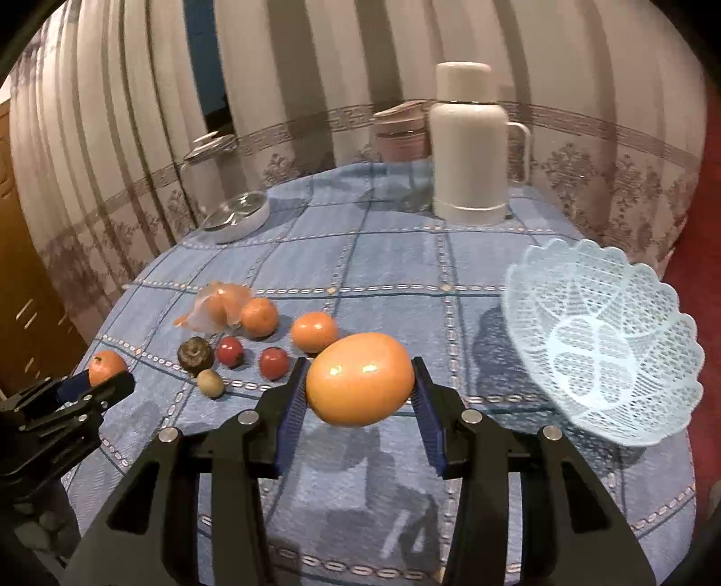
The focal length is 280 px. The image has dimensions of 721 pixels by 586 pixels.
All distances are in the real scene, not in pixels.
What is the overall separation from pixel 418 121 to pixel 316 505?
45.3 cm

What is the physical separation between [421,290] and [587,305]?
0.188 metres

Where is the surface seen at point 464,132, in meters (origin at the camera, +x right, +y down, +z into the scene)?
(0.142, -0.217, 0.303)

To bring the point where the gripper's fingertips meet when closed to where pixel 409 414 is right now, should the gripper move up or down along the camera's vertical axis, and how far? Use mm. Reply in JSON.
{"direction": "down", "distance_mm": 51}

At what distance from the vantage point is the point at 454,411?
0.258 feet

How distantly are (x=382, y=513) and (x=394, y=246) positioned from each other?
30.3 cm

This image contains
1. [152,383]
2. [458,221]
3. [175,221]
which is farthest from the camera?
[175,221]

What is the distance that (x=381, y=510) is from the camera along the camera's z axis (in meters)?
0.136

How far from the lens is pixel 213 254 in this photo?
17.66 inches

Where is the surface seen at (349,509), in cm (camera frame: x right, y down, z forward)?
(-0.5, 13.8, 13.9)

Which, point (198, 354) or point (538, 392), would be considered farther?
point (198, 354)

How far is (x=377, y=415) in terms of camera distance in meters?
0.093

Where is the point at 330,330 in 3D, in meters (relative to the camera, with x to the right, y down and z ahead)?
(-0.024, 0.030, 0.238)

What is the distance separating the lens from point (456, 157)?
1.094 feet

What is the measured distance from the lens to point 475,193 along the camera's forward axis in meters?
0.354

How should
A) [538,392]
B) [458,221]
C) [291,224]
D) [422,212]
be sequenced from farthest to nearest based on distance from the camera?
[291,224] > [422,212] > [458,221] > [538,392]

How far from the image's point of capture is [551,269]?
0.225m

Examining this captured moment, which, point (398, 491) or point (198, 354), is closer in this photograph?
point (398, 491)

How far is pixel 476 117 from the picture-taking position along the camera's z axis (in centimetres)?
28.4

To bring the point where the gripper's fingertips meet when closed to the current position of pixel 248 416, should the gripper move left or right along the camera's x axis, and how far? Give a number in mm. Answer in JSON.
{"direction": "left", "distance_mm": 35}

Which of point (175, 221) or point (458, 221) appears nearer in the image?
point (458, 221)

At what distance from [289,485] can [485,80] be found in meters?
0.484

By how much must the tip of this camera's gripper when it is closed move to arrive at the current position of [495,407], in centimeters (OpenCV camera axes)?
(10.1, 4.7, 4.6)

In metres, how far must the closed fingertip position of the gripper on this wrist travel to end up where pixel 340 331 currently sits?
0.138

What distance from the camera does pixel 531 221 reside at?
1.193 feet

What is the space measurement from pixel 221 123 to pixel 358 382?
77.7 centimetres

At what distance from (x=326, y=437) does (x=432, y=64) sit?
0.613 meters
